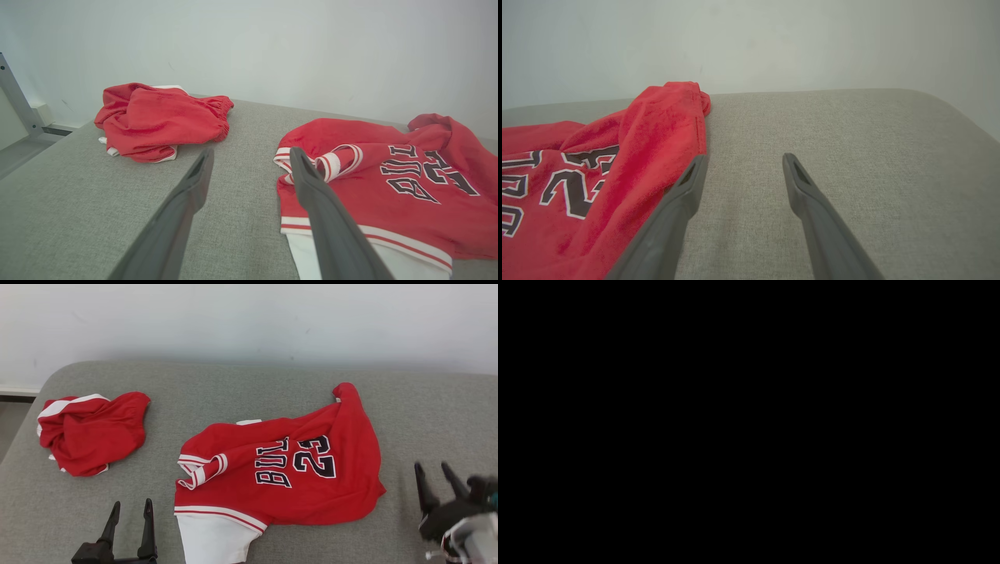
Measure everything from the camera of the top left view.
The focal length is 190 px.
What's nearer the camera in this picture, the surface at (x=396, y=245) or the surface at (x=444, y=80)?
The surface at (x=396, y=245).
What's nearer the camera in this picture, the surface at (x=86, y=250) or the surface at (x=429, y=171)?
The surface at (x=86, y=250).
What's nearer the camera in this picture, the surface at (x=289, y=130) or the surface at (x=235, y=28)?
The surface at (x=289, y=130).
